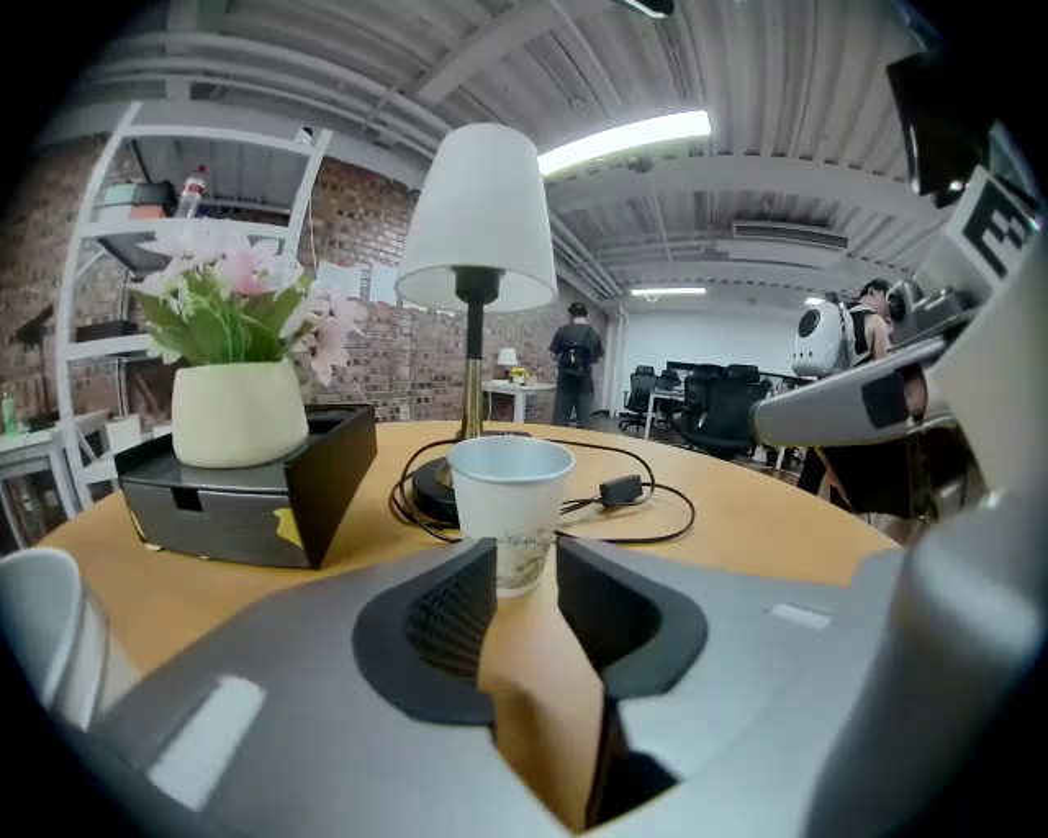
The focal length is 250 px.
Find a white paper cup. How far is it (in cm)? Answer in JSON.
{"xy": [511, 482], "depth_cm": 10.9}
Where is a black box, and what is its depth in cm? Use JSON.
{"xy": [315, 485], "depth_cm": 14.1}
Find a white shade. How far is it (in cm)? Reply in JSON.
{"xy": [482, 213], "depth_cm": 15.4}
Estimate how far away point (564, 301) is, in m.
3.541
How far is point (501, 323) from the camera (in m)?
2.570
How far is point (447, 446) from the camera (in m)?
0.430
